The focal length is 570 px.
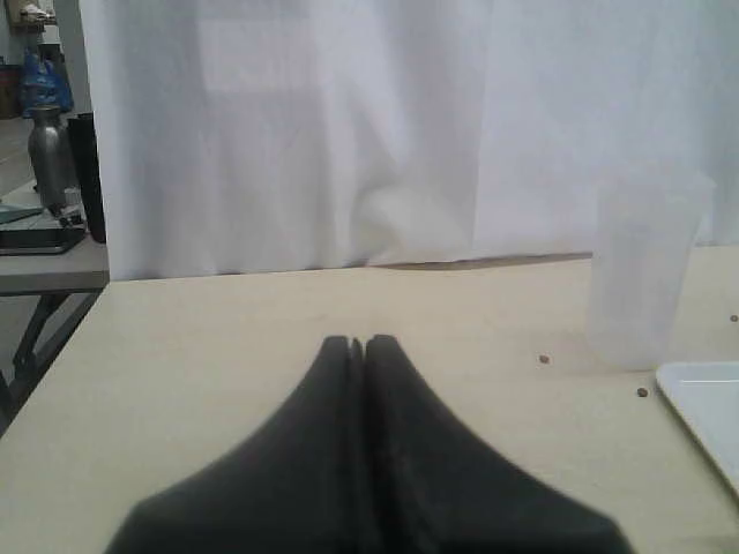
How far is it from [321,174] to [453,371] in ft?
0.935

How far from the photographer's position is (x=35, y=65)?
608.2 cm

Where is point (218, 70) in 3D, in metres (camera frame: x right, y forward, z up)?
(-0.162, 0.621, 0.196)

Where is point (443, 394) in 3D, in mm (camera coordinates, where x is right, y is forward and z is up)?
(65, 487, -123)

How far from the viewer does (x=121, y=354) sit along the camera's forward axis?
56.1 cm

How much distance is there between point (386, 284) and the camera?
68.7cm

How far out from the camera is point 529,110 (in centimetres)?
65.3

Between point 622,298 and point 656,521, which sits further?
point 622,298

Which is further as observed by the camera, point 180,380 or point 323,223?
point 323,223

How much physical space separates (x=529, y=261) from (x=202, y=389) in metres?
0.435

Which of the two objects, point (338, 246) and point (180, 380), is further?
point (338, 246)

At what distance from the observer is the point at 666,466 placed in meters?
0.406

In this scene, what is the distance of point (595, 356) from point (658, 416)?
0.286 feet

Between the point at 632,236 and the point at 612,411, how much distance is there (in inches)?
5.60

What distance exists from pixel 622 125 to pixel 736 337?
268 millimetres

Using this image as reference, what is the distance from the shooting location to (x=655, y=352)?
49.8cm

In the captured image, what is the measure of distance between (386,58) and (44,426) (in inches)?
18.79

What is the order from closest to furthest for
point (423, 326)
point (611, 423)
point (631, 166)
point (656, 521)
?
point (656, 521)
point (611, 423)
point (423, 326)
point (631, 166)

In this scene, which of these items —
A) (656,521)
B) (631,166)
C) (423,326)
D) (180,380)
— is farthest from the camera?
(631,166)

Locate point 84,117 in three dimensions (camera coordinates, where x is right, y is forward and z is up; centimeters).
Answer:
(-42.1, 85.4, 19.9)

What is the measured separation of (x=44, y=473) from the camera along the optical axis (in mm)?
415

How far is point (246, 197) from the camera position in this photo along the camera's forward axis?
683 millimetres

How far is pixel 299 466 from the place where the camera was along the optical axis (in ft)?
0.219
